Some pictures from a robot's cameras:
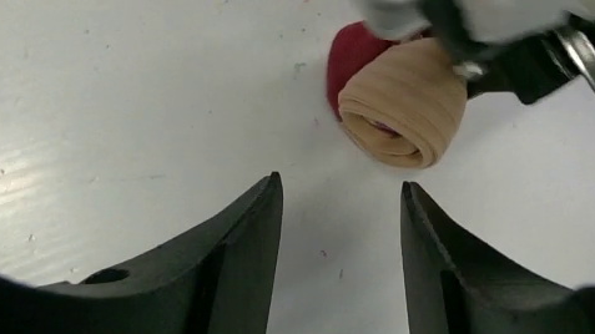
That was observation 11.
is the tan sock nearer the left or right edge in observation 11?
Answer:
right
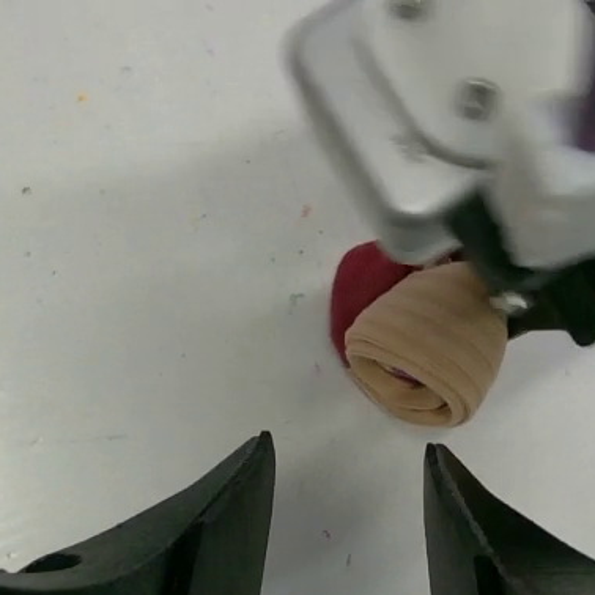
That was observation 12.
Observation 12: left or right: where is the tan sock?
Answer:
right
